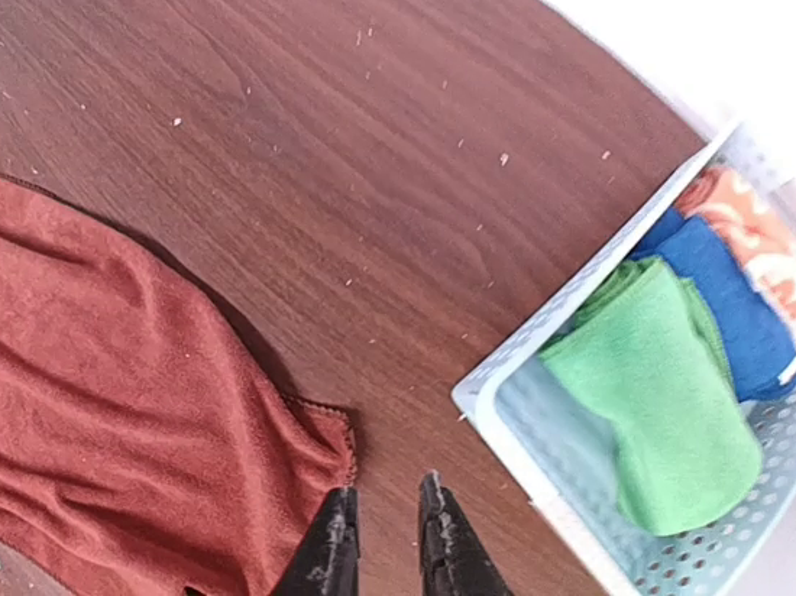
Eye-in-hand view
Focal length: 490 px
> Suppose the green towel at (643, 360) gets nudged to the left in the picture; would it end up more centred?
Yes
> To approach the blue cloth at (756, 336), should a gripper at the image's centre head right or left in the picture?
Right
